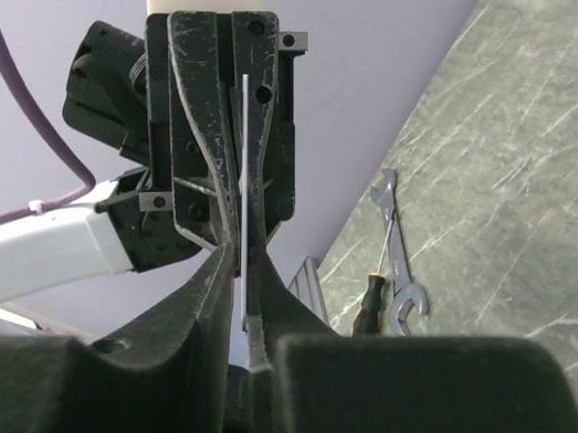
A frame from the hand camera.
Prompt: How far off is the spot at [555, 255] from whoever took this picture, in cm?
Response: 32.5

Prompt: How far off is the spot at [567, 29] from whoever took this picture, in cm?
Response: 38.9

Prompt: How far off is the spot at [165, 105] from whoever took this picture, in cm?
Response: 22.0

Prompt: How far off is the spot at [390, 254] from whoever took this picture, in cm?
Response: 50.7

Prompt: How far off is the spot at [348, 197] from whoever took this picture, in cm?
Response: 68.1

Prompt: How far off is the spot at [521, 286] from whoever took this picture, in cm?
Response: 34.2

